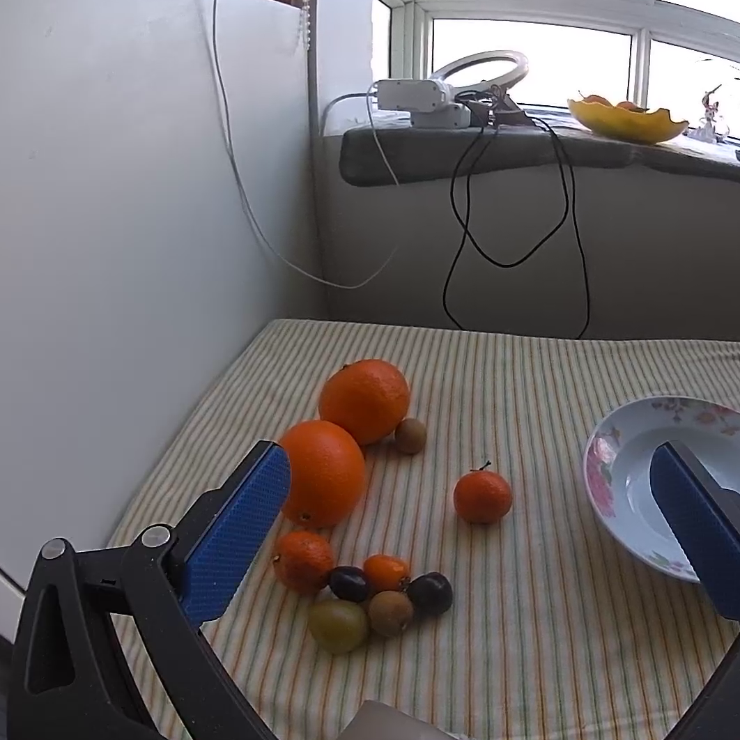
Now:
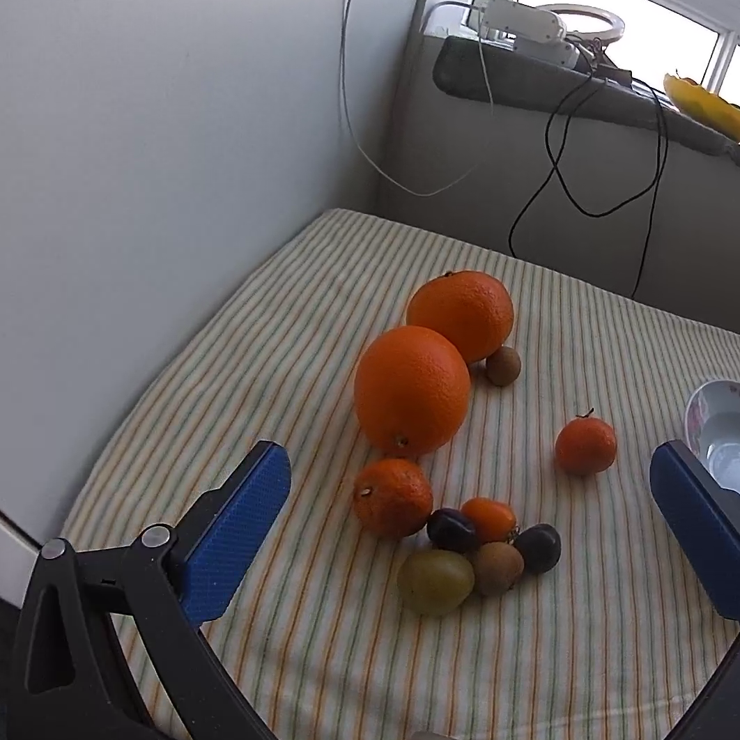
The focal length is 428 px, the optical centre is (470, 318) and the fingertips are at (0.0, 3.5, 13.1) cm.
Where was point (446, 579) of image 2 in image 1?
[337, 624]
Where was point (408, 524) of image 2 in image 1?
[311, 581]
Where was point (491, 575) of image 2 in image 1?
[380, 619]
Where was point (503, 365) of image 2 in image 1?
[408, 436]
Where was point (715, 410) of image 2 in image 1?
[635, 432]
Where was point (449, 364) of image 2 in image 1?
[337, 447]
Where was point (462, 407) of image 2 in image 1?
[354, 481]
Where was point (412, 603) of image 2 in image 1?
[323, 644]
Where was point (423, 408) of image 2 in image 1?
[313, 489]
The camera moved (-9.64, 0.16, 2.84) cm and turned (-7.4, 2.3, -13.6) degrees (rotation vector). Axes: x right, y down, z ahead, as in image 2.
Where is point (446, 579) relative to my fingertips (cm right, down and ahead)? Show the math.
Same point in image 1: (337, 624)
Lens distortion: too large to triangulate
Estimated depth ≈ 15.3 cm
Right of the camera ≈ -1.0 cm
Down from the camera ≈ 10.8 cm
From the fingertips = (right, down, depth) - fingertips = (-1.0, 10.8, 15.3) - (0.0, 3.5, 13.1) = (-1.0, 7.3, 2.2) cm
Would the fingertips close on that exact spot? no
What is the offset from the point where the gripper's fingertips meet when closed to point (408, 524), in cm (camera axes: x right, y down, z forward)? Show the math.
Same point in image 1: (311, 581)
Lens distortion: too large to triangulate
Estimated depth ≈ 17.2 cm
Right of the camera ≈ -2.7 cm
Down from the camera ≈ 9.1 cm
From the fingertips = (right, down, depth) - fingertips = (-2.7, 9.1, 17.2) - (0.0, 3.5, 13.1) = (-2.7, 5.6, 4.1) cm
Would the fingertips close on that exact spot? no
